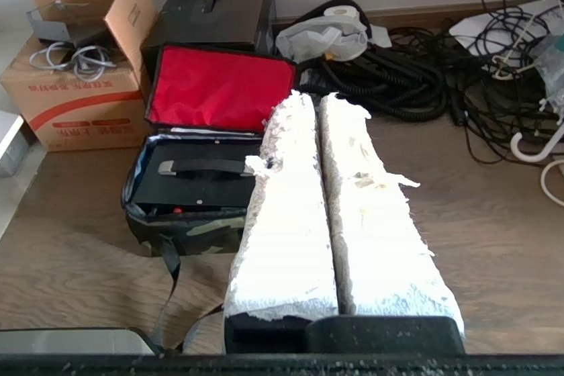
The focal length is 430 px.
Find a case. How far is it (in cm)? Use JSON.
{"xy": [218, 89], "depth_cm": 89.0}
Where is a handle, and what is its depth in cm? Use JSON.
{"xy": [173, 166], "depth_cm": 81.5}
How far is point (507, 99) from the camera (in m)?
1.046
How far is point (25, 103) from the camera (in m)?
0.979
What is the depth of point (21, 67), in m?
0.958
